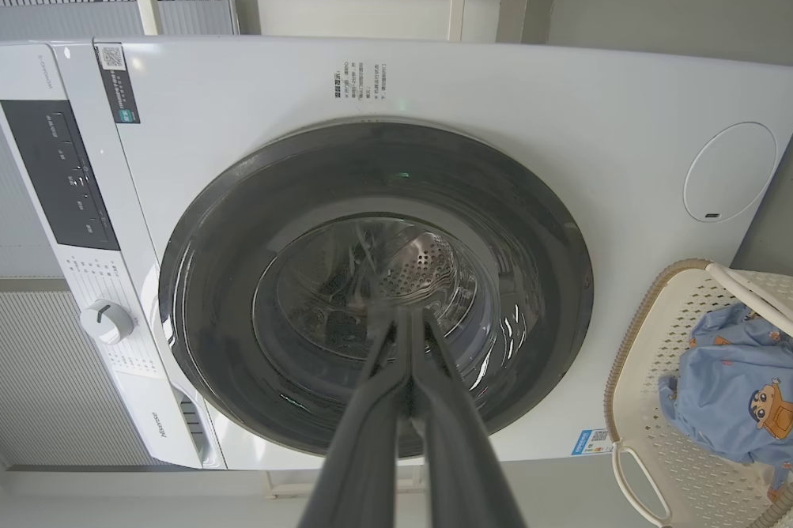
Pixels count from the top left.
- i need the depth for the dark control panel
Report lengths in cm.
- 36.5 centimetres
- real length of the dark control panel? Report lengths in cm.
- 14.5 centimetres
